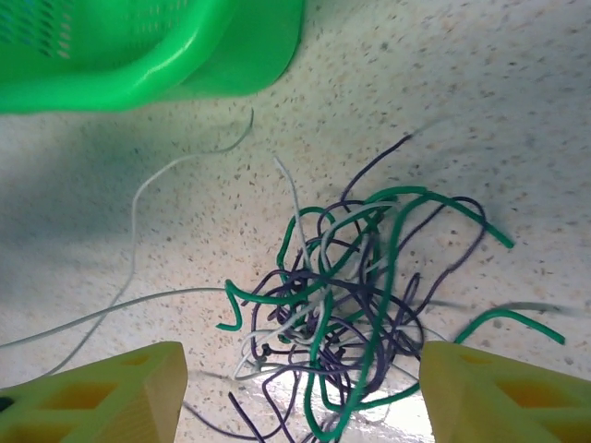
Q: up or down in the picture so the gripper points at the green basket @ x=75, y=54
Tell me briefly.
A: That's a move up.
Q: In which direction and by how much should the end effector translate sideways to align with the green basket, in meters? Tell me briefly.
A: Best guess: 0.178 m to the left.
Q: The green basket: how far in front of the fingers, along the direction the hand points, in meters? Tell me briefly.
A: 0.245 m ahead.
